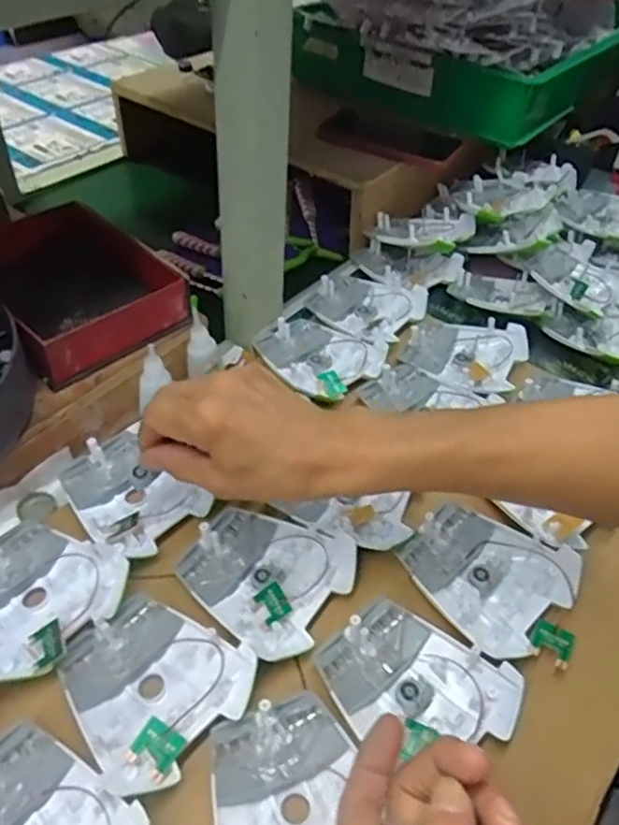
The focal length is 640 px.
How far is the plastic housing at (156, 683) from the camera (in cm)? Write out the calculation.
Edges: (250, 648), (110, 791)
Physical size ≈ 12.1 cm
Size in pixels = sqrt((250 - 110)^2 + (791 - 648)^2) = 200 px
Distance from the camera = focal length * physical size / size in pixels = 640 * 12.1 / 200 = 38.7 cm
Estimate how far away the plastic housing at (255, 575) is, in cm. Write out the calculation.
Edges: (183, 556), (313, 646)
Physical size ≈ 10.9 cm
Size in pixels = sqrt((313 - 183)^2 + (646 - 556)^2) = 158 px
Distance from the camera = focal length * physical size / size in pixels = 640 * 10.9 / 158 = 44.2 cm
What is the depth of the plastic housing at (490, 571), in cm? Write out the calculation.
Edges: (440, 507), (570, 609)
Physical size ≈ 11.6 cm
Size in pixels = sqrt((570 - 440)^2 + (609 - 507)^2) = 165 px
Distance from the camera = focal length * physical size / size in pixels = 640 * 11.6 / 165 = 45.0 cm
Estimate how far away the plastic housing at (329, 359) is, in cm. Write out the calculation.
Edges: (257, 336), (379, 375)
Physical size ≈ 11.9 cm
Size in pixels = sqrt((379 - 257)^2 + (375 - 336)^2) = 128 px
Distance from the camera = focal length * physical size / size in pixels = 640 * 11.9 / 128 = 59.5 cm
